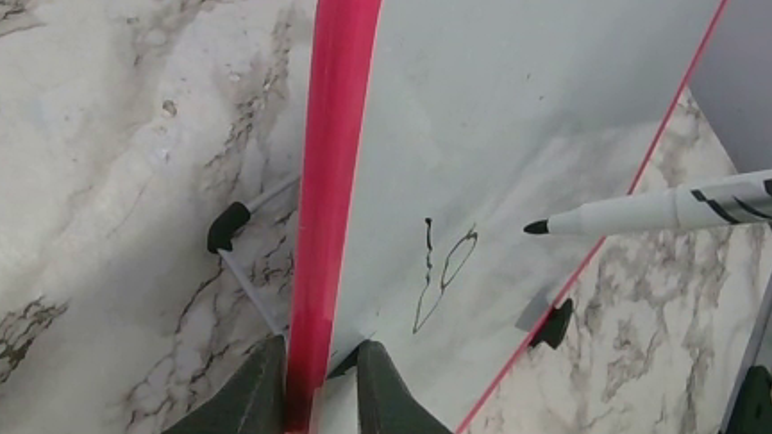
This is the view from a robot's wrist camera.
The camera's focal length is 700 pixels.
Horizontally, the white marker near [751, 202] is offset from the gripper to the right.
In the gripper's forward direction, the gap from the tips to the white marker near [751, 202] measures 18 mm.
